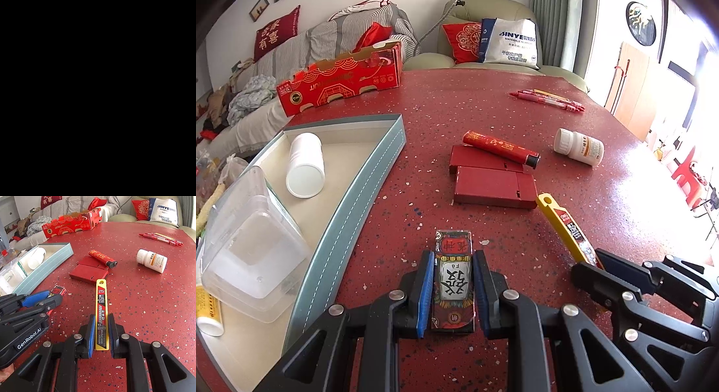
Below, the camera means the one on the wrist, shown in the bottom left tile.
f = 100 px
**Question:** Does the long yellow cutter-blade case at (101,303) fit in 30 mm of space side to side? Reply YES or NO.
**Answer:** YES

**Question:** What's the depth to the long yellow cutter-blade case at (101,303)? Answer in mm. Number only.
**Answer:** 127

